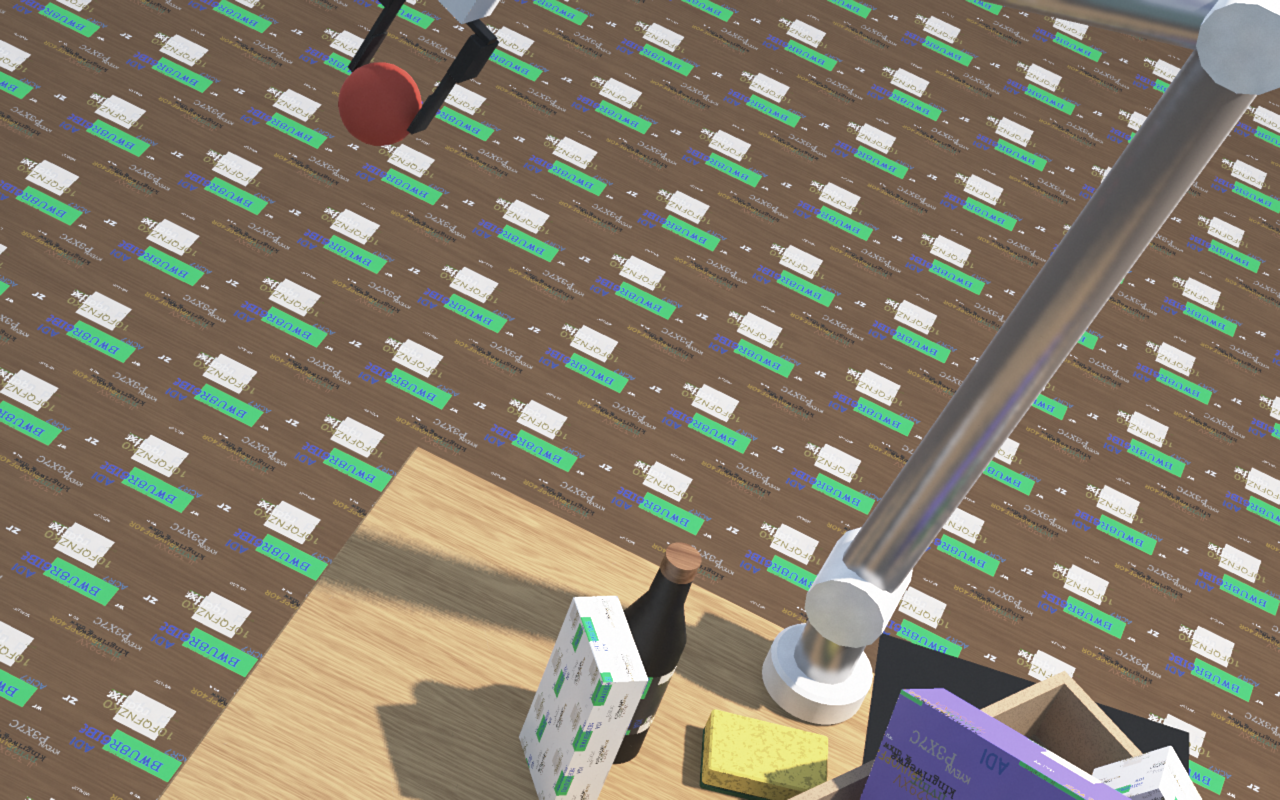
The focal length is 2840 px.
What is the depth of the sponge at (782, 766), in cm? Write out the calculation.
True span: about 11.1 cm
Edge pixels: (702, 747), (826, 777)
Span in pixels = sqrt((826 - 702)^2 + (777 - 747)^2) = 128 px
Distance from the camera = focal length * true span / span in pixels = 2840 * 11.1 / 128 = 246.3 cm
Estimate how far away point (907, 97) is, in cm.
489.9
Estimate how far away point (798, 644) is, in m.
2.509
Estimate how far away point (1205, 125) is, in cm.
204.8
